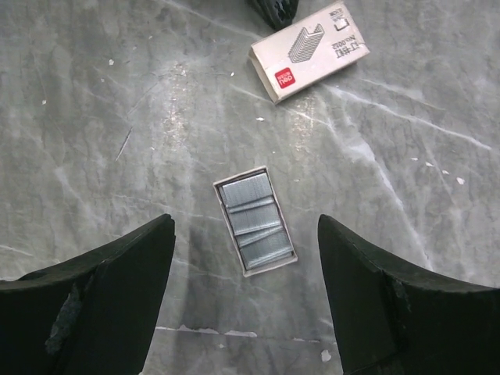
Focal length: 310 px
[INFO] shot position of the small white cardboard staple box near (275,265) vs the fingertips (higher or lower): Lower
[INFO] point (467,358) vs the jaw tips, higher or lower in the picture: Lower
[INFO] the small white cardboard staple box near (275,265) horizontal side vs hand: Right
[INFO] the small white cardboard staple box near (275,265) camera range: 18 cm
